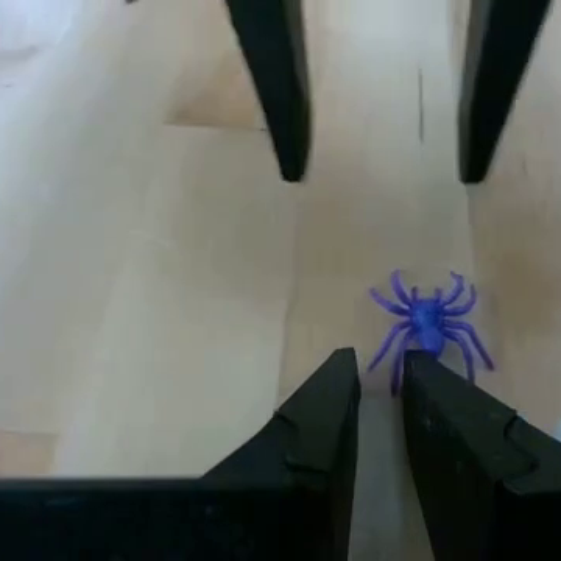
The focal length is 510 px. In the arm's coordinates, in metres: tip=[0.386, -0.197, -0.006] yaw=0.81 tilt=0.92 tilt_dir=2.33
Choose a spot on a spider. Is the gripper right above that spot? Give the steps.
Spider: pixel (427, 324)
Spot straight below the gripper: (378, 376)
Gap right in the picture ≈ 0.012 m
Gap up in the picture ≈ 0.012 m
Picture right, in the arm's axes = (cos(yaw), sin(yaw)) = (cos(0.81), sin(0.81)) = (0.689, 0.724)
Picture up, in the arm's axes = (-sin(yaw), cos(yaw)) = (-0.724, 0.689)
Move = gap right × picture right + gap up × picture up = 0.012 × (0.689, 0.724) + 0.012 × (-0.724, 0.689) = (0.000, 0.017) m
New position = tip + move = (0.386, -0.197) + (0.000, 0.017) = (0.386, -0.180) m
Length of the move = √(0.000² + 0.017²) = 0.017 m
Lined up (within 0.02 m)? 0.017 < 0.02, so yes
